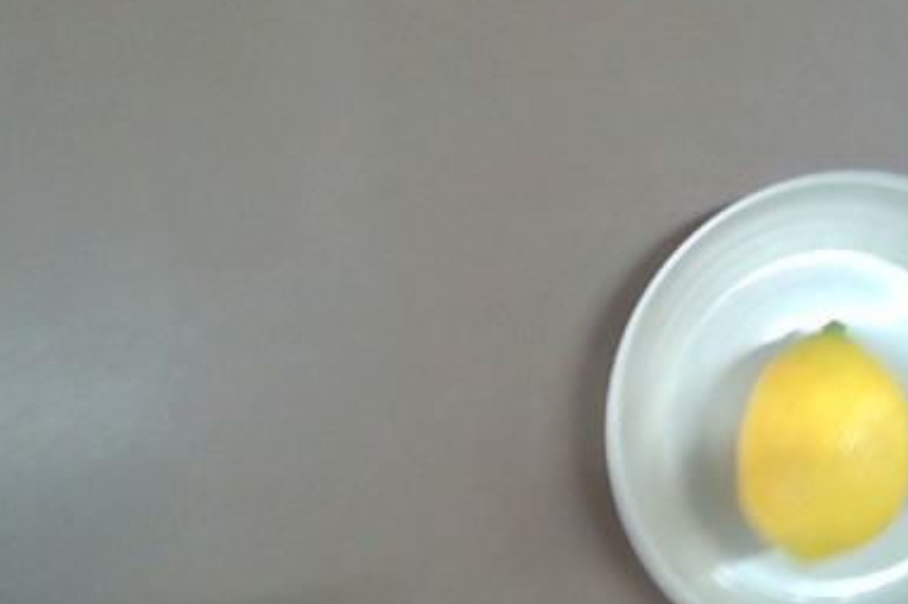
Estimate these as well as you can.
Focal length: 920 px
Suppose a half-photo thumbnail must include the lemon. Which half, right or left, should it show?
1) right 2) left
1
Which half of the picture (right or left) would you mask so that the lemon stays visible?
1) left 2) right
1
